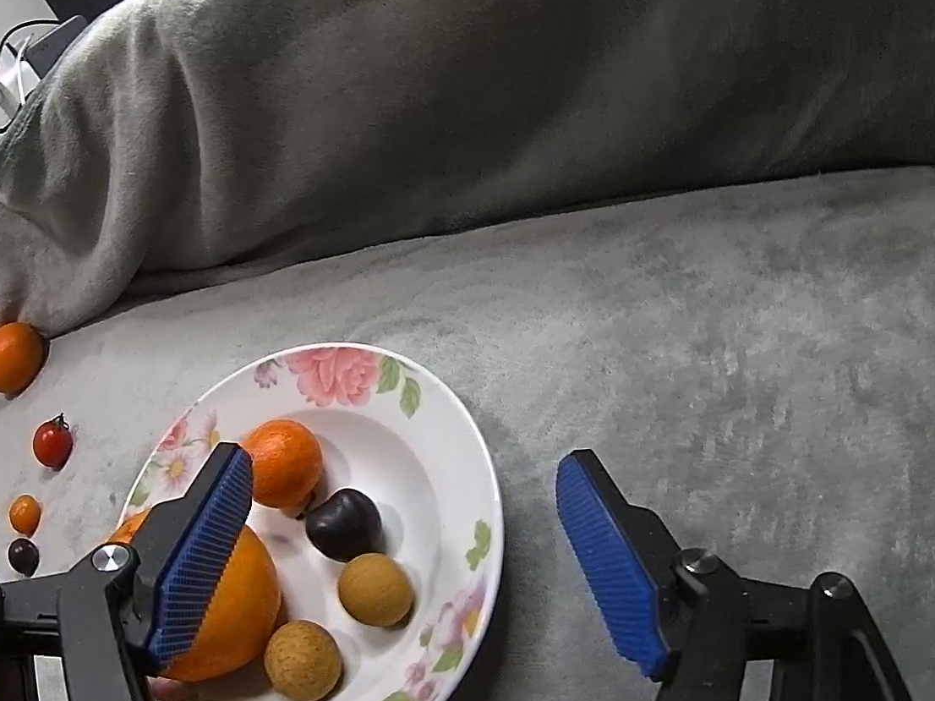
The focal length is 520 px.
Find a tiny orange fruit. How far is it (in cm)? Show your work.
Pixel: (285, 451)
Edge pixels: (273, 420), (295, 507)
Size in pixels = sqrt((295 - 273)^2 + (507 - 420)^2) = 90 px
True size: about 3.6 cm
Depth = focal length * true size / size in pixels = 520 * 3.6 / 90 = 20.8 cm
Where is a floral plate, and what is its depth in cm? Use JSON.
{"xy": [393, 433], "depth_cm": 19.8}
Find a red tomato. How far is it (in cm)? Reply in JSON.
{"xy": [55, 436], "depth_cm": 30.8}
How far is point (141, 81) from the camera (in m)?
0.245
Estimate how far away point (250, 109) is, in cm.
24.6
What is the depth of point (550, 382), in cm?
20.2
